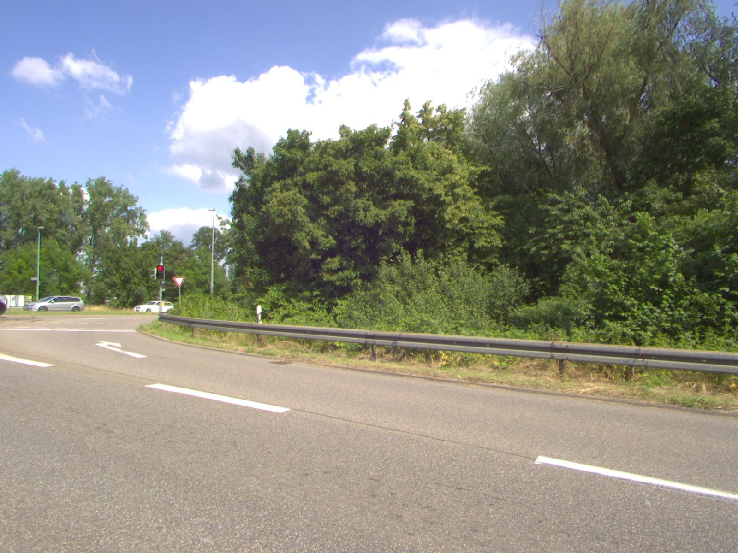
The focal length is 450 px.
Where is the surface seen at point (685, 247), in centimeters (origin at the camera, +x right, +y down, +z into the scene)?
(783, -69, 1163)

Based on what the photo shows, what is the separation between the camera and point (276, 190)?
2541 cm

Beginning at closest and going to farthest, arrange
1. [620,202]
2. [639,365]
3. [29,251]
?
[639,365]
[620,202]
[29,251]

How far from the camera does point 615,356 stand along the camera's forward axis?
25.4ft

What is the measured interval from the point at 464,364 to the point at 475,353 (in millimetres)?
918

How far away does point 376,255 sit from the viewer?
23347mm

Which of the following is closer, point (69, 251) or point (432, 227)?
point (432, 227)

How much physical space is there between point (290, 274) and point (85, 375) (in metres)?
19.6

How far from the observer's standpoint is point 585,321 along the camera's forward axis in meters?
11.2

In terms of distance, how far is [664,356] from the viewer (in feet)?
24.2

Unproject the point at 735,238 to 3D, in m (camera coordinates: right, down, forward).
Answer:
(7.95, -0.79, 10.27)

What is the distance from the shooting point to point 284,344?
12811 mm

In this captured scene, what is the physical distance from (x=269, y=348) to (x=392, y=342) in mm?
3895

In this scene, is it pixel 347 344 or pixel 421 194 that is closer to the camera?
pixel 347 344

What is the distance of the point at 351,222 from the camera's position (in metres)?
24.7

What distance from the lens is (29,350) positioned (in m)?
10.7

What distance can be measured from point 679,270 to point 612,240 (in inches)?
305

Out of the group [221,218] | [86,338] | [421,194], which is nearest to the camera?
[86,338]

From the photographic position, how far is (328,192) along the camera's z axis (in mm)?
23261

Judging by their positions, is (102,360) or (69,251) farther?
(69,251)

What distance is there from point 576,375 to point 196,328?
12.0m

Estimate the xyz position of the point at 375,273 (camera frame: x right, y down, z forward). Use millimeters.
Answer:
(320, -175, 22592)

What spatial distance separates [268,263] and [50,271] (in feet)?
221
